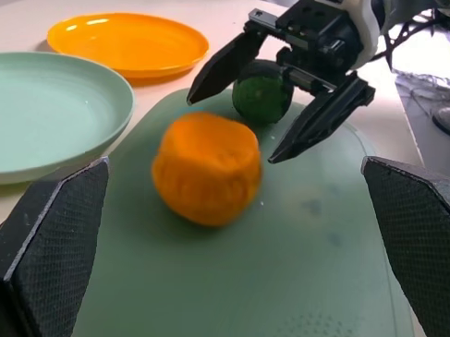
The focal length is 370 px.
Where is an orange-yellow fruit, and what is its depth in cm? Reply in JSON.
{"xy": [206, 168], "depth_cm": 21.1}
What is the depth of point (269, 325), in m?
0.181
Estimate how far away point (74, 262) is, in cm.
7.7
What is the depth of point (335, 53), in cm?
23.0
